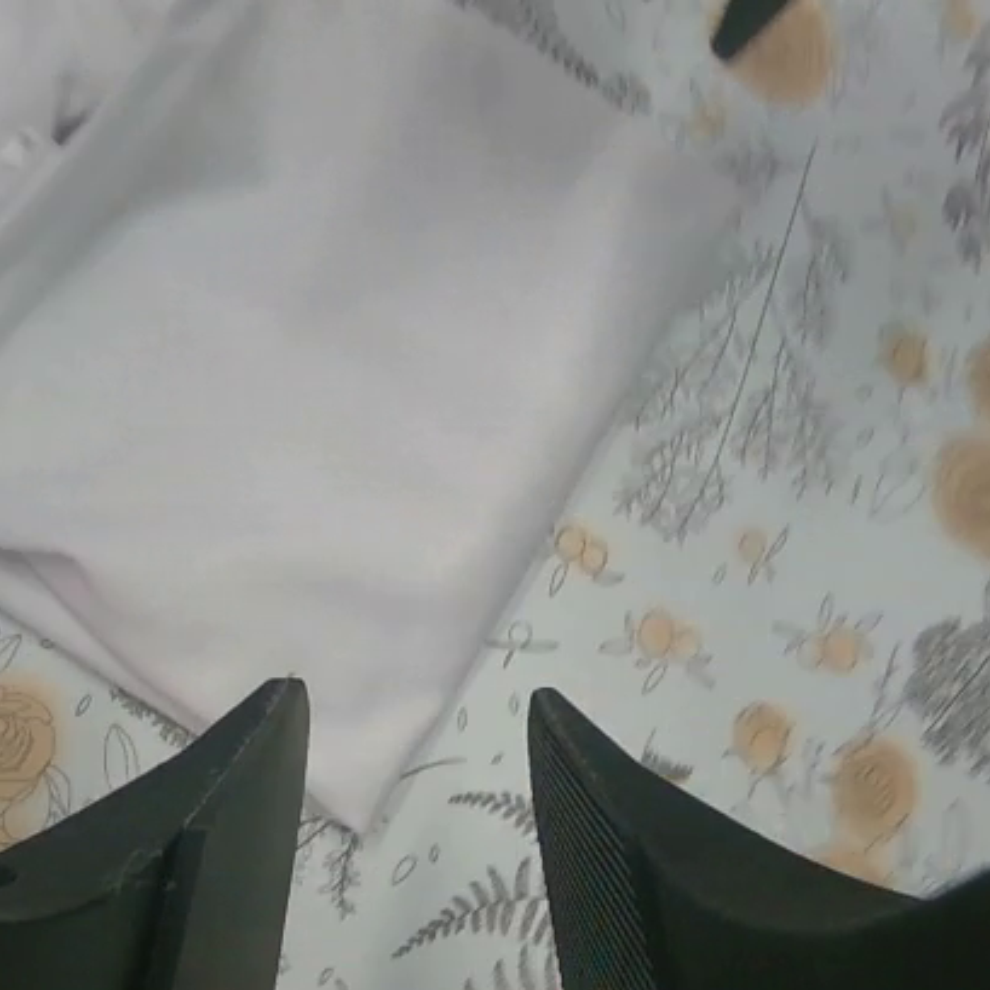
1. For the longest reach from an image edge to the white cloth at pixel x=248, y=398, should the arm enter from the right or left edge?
right
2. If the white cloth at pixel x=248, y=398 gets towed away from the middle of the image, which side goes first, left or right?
left
